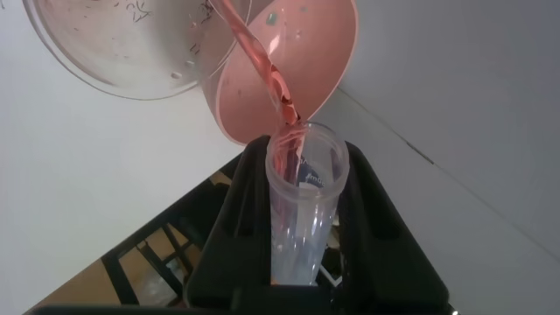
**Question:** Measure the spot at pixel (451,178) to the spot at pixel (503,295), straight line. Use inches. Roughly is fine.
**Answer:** ~8 inches.

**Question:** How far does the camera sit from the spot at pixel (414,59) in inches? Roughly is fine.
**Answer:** ~12 inches.

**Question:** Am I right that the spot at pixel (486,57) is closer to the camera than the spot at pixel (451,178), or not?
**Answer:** Yep.

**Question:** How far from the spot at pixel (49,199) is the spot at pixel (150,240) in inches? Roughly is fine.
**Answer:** ~27 inches.

